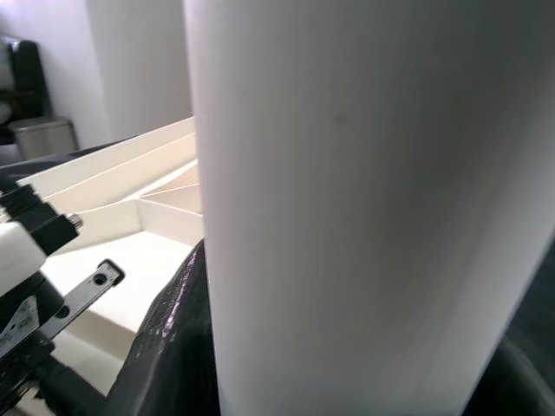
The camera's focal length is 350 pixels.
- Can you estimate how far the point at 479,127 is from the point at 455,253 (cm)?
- The straight-line distance between the point at 455,253 and the point at 479,127 is 1.8 cm.
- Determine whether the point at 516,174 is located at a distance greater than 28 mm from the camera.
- yes
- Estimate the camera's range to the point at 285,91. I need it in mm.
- The point at 285,91 sits 45 mm from the camera.
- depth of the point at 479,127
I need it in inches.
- The distance between the lens and the point at 479,127 is 1.7 in.
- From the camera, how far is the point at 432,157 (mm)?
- The point at 432,157 appears at a camera distance of 44 mm.
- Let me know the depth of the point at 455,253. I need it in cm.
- Seen from the camera, the point at 455,253 lies at a depth of 4.9 cm.
